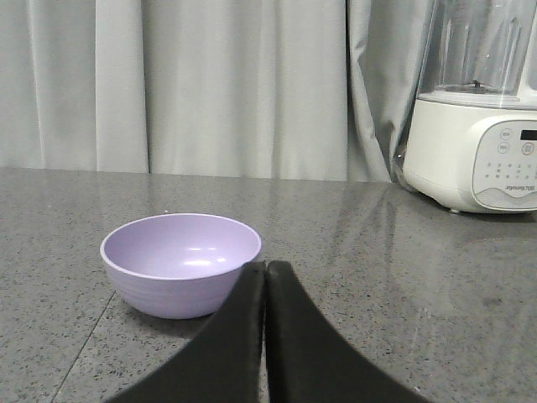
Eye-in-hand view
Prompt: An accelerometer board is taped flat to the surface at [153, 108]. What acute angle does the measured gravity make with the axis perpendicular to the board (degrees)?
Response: 88 deg

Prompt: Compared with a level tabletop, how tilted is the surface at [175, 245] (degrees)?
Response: 58 deg

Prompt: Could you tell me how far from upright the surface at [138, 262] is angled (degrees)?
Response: 39 deg

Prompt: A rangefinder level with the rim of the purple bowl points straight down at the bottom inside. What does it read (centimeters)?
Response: 4.5 centimeters

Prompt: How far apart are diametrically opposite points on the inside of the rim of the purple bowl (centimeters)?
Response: 12.5 centimeters

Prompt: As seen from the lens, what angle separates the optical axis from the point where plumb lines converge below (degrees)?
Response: 72 deg

